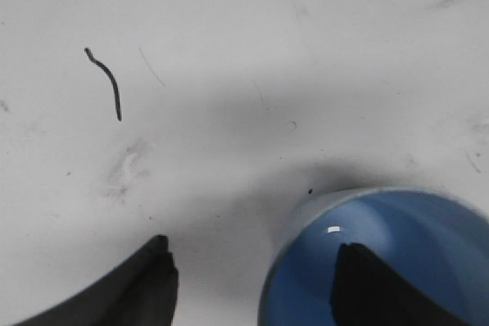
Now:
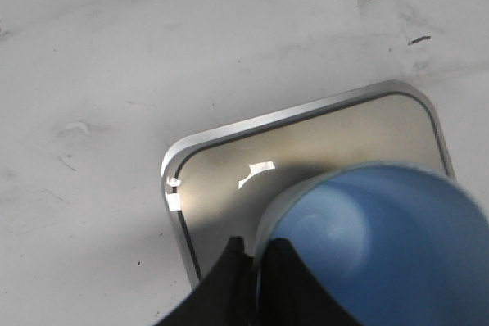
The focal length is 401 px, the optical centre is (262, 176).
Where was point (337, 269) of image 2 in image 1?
out of view
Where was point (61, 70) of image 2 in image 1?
out of view
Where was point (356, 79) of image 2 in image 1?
out of view
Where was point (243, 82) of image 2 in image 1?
out of view
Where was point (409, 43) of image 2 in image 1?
out of view
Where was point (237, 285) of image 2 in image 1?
on the gripper
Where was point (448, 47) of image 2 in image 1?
out of view
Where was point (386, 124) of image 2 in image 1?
out of view
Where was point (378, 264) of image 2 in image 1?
out of view
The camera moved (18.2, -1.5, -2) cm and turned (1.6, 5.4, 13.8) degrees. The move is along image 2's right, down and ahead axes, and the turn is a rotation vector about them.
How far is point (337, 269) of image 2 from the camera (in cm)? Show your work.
Match in image 1: out of view, so can't triangulate
Depth by eye ≈ 19.1 cm
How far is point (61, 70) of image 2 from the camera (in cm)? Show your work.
Match in image 1: out of view, so can't triangulate
Depth by eye ≈ 21.7 cm
